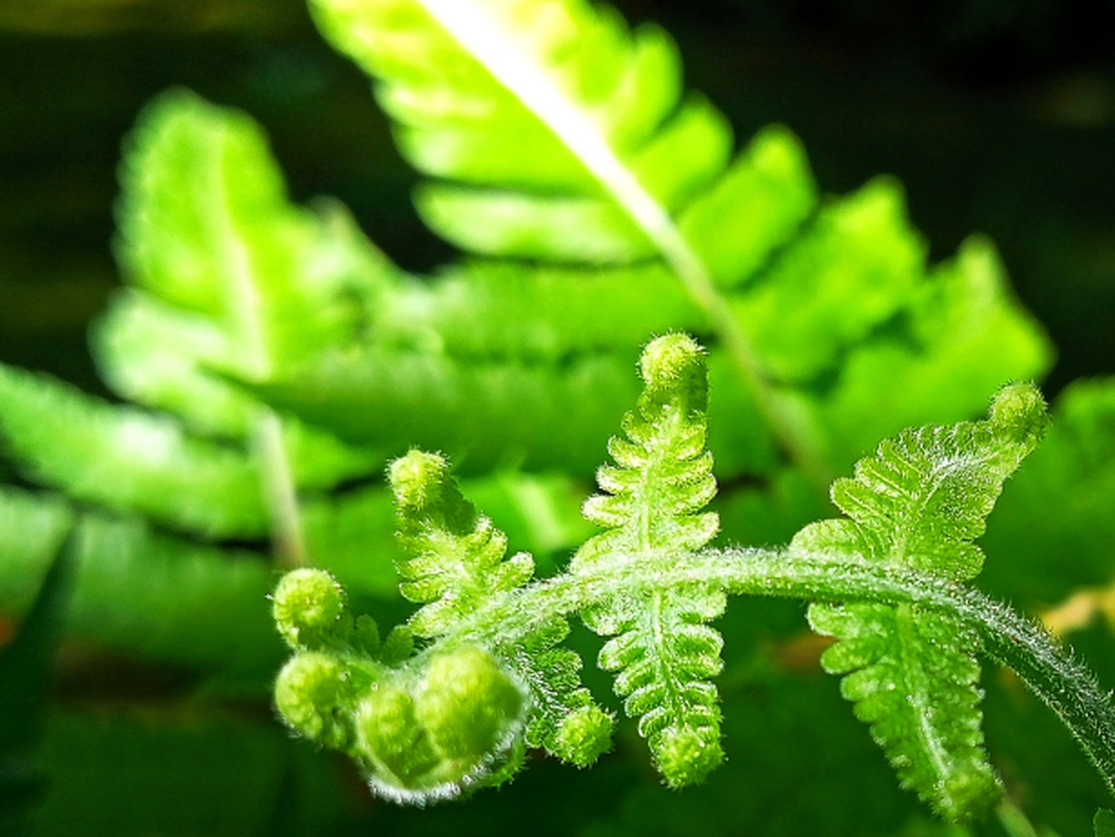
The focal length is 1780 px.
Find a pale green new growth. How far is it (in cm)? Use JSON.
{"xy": [645, 532], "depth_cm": 11.7}
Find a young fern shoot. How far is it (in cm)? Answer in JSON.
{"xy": [885, 669], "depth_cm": 12.2}
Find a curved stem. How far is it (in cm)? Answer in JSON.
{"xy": [1105, 758], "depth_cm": 11.2}
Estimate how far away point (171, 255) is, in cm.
20.2
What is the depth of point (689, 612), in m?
0.12
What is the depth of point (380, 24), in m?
0.16
